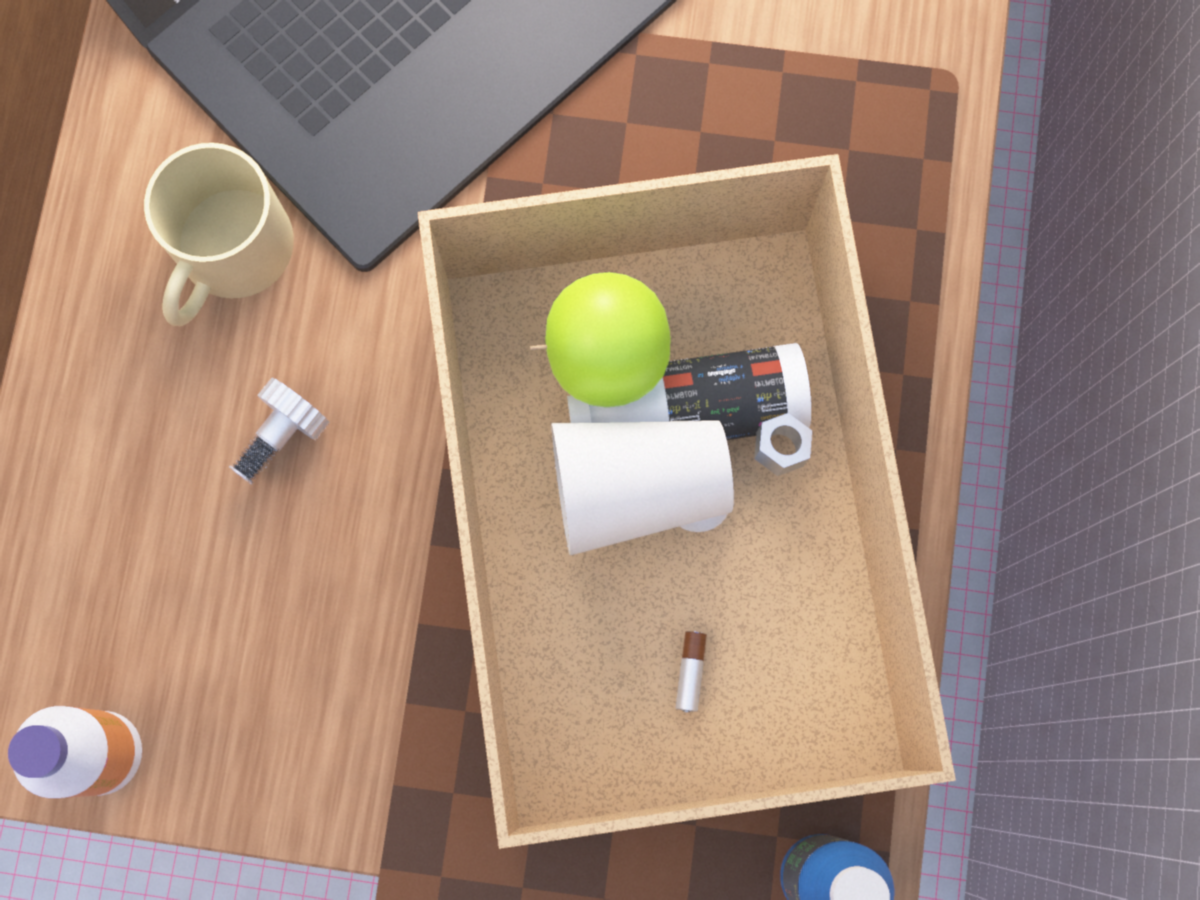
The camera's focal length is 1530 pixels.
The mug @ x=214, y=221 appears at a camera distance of 106 cm.
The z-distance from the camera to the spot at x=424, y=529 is 102 cm.
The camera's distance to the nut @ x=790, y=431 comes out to 97 cm.
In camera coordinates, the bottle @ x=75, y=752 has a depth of 89 cm.
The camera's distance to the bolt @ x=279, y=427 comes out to 100 cm.
